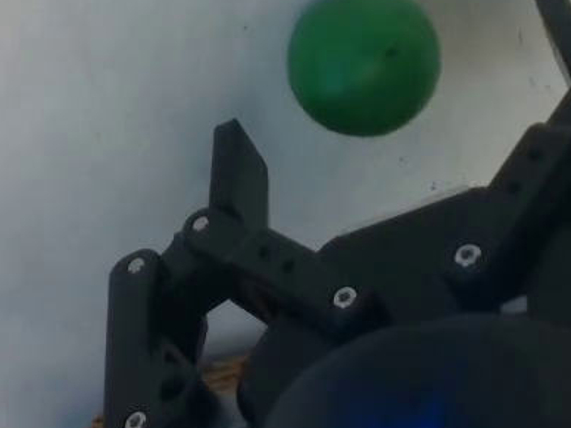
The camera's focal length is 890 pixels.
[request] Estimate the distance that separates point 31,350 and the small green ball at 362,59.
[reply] A straight line from point 31,350 to the small green ball at 362,59 would be 23.1 centimeters long.
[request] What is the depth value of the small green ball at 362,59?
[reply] The estimated depth of the small green ball at 362,59 from the camera is 23.7 centimeters.
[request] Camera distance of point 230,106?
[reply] The picture puts point 230,106 at a depth of 29.6 centimeters.
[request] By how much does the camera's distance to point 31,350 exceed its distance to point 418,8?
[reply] The additional distance from the camera to point 31,350, beyond point 418,8, is 15.0 centimeters.
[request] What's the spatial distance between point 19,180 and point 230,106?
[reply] The estimated distance from point 230,106 to point 19,180 is 8.4 centimeters.
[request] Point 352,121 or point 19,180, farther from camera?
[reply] Depth comparison of point 352,121 and point 19,180: the farther is point 19,180.
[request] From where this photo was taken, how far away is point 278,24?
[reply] From the lens, point 278,24 is about 27.3 centimeters away.
